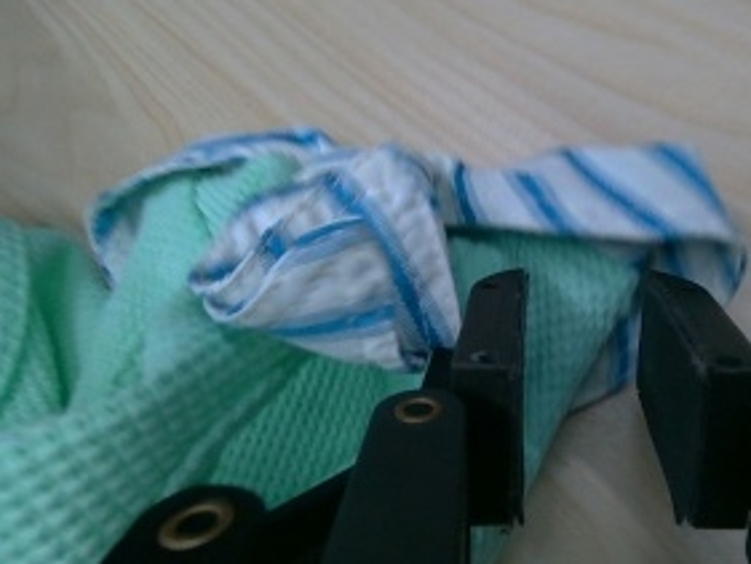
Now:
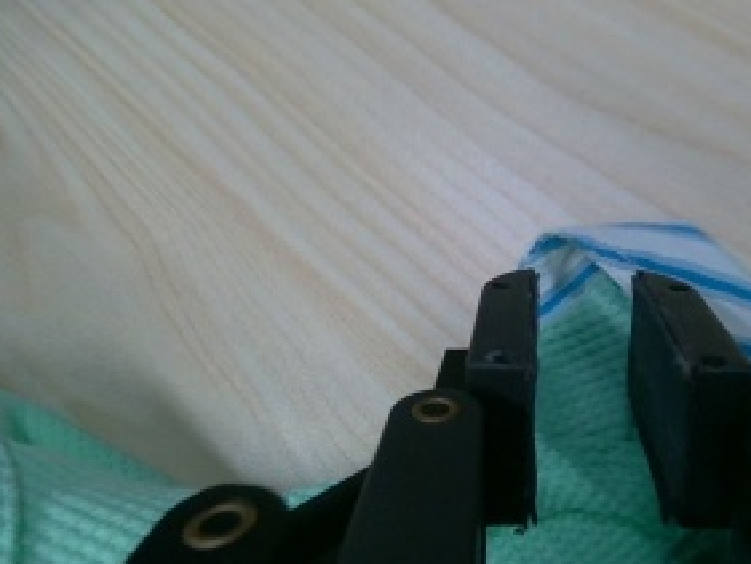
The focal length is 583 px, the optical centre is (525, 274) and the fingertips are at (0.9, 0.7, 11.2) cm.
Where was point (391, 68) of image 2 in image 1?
out of view
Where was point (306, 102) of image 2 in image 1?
[310, 19]
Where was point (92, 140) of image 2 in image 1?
[131, 52]
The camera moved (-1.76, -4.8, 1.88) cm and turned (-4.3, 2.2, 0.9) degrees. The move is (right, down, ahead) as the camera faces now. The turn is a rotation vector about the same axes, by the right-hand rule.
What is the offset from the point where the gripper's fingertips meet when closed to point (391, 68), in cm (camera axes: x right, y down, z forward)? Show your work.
Match in image 1: out of view, so can't triangulate
Depth: about 15.9 cm
Right of the camera = (x - centre x) * depth / focal length = (391 - 525) * 15.9 / 583 = -3.7 cm
Down from the camera = (y - centre y) * depth / focal length = (68 - 274) * 15.9 / 583 = -5.6 cm
From the fingertips = (right, down, depth) - fingertips = (-3.7, -5.6, 15.9) - (0.9, 0.7, 11.2) = (-4.6, -6.3, 4.7) cm
Would closing now pinch that exact spot? no
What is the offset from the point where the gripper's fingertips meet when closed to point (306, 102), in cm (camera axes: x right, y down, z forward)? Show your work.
Match in image 1: (310, 19)
Lens distortion: small
With the camera's turn undone = (310, 19) rotated by (4.3, -2.2, -0.9) degrees = (271, -36)
Disparity in y = -36 - 102 = -138 px
Pixels from centre = -36 - 274 = -310 px
Depth = (focal length * move down - pixels from centre * move ahead) / disparity = (583 * (-4.8) - (-310) * 1.88) / (-138) = (-2798.4 - (-582.8)) / (-138) = -2215.6 / (-138) = 16.1 cm
Right of the camera = (x - centre x) * depth / focal length = (306 - 525) * 16.1 / 583 = -6.0 cm
Down from the camera = (y - centre y) * depth / focal length = (102 - 274) * 16.1 / 583 = -4.7 cm
From the fingertips = (right, down, depth) - fingertips = (-6.0, -4.7, 16.1) - (0.9, 0.7, 11.2) = (-6.9, -5.4, 4.9) cm
Would closing now pinch that exact spot? no
